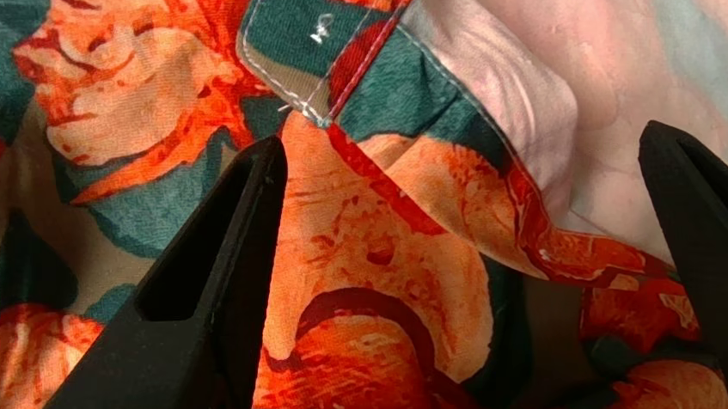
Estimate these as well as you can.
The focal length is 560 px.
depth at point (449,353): 0.150 m
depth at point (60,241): 0.134 m
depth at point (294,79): 0.143 m
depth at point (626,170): 0.194 m
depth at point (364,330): 0.144 m
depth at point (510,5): 0.195 m
